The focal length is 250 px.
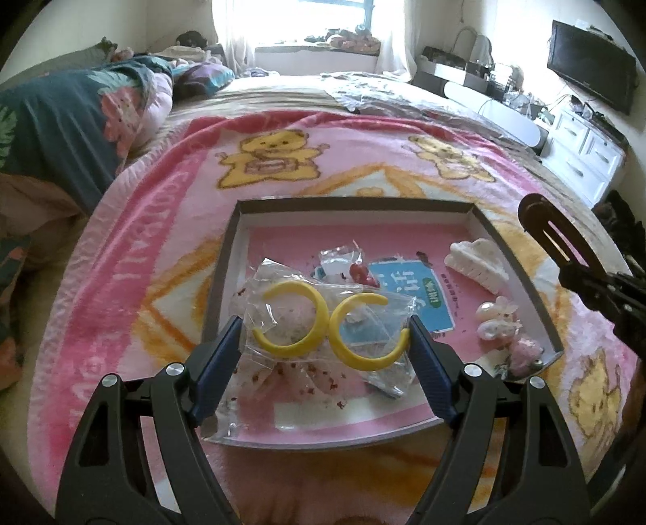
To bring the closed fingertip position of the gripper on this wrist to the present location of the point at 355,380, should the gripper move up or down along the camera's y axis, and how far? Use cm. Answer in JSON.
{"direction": "down", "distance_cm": 5.5}

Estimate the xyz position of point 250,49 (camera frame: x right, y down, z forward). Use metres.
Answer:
(-0.699, -2.026, 1.721)

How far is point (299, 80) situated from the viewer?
3.544 ft

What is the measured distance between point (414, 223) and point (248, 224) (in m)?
0.196

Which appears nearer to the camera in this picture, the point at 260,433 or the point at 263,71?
the point at 260,433

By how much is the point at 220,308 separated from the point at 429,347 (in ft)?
0.491

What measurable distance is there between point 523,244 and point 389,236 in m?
0.233

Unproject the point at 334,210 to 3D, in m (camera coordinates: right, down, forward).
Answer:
(0.013, -0.052, 0.272)

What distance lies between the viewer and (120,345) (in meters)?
0.168

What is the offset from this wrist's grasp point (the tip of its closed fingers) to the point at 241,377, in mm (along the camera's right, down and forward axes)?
(-54, 45, 14)

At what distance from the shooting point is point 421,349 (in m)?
0.089

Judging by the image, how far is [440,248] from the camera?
0.269m

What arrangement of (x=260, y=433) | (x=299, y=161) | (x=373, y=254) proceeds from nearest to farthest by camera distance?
(x=260, y=433) < (x=373, y=254) < (x=299, y=161)

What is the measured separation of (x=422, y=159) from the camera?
43.6cm

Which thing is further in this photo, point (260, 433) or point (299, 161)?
point (299, 161)

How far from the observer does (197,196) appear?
0.318 m

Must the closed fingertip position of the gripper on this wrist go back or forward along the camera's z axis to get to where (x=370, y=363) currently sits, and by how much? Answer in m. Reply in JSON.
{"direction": "back", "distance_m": 0.036}

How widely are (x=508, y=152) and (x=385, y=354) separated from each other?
34.52 inches

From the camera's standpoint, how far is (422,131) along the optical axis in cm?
54.8

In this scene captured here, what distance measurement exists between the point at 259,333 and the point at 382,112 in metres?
0.688

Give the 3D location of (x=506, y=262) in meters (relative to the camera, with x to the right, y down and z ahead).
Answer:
(0.213, 0.006, 0.231)

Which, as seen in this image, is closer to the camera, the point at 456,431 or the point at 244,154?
the point at 456,431

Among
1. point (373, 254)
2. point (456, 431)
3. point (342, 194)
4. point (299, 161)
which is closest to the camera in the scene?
point (456, 431)

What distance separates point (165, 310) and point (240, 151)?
1.074ft

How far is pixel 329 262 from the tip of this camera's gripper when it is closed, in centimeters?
10.4

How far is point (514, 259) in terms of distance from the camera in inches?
8.63

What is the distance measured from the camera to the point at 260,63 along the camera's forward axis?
1902mm
